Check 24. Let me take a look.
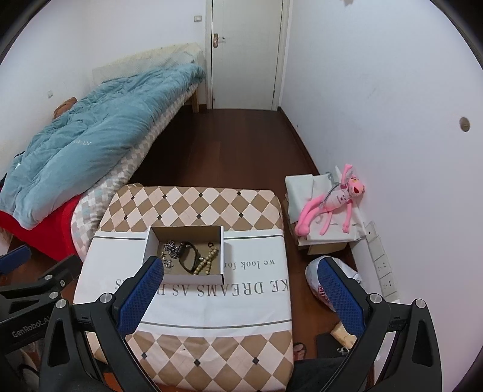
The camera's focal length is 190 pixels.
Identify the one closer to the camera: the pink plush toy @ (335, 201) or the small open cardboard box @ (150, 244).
the small open cardboard box
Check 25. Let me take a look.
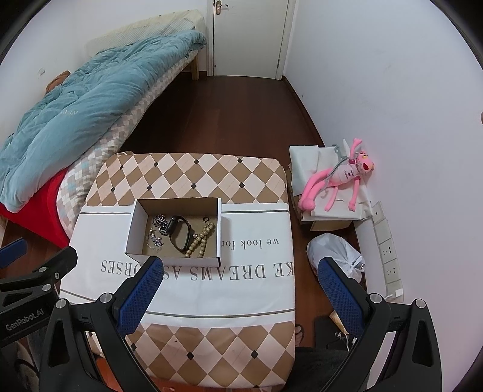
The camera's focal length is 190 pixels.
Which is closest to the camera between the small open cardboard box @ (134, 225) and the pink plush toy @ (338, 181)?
the small open cardboard box
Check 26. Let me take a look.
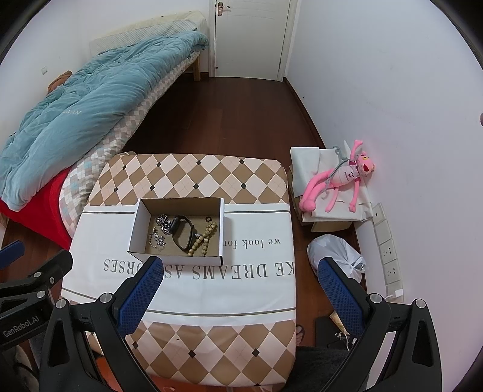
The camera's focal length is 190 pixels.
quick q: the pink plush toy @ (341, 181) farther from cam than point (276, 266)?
yes
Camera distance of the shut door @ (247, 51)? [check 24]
64.4 inches
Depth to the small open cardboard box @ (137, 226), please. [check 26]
13.4 inches
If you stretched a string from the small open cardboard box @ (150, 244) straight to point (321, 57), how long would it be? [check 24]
60.1 inches
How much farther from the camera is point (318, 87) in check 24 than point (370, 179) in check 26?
15.4 inches
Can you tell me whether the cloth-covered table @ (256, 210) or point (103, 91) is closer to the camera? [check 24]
the cloth-covered table @ (256, 210)
